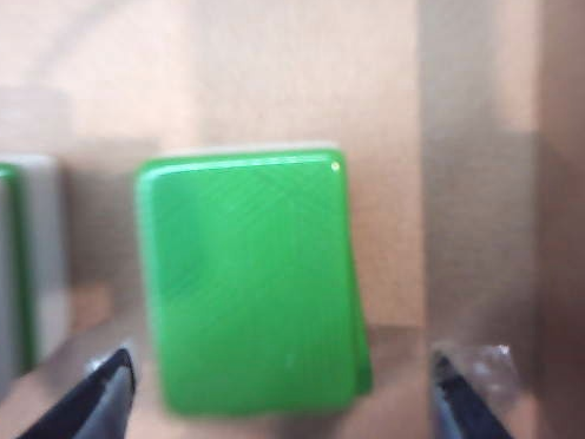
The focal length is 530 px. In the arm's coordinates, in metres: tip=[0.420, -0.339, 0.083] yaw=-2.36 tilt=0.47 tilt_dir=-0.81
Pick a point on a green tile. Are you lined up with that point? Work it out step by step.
Green tile: pixel (252, 279)
Where the gripper would land: (279, 371)
Error right in the picture ≈ -0.002 m
Error up in the picture ≈ 0.020 m
Picture right, in the arm's axes = (cos(yaw), sin(yaw)) = (cos(-2.36), sin(-2.36)) = (-0.710, -0.704)
Picture up, in the arm's axes = (-sin(yaw), cos(yaw)) = (0.704, -0.710)
Move = error right · picture right + error up · picture up = -0.002 · (-0.710, -0.704) + 0.020 · (0.704, -0.710) = (0.015, -0.013) m
Target = tip + move = (0.420, -0.339) + (0.015, -0.013) = (0.435, -0.352) m
Length of the move = √(0.015² + (-0.013)²) = 0.01985 m
Lined up (within 0.02 m)? 0.01985 < 0.02, so yes
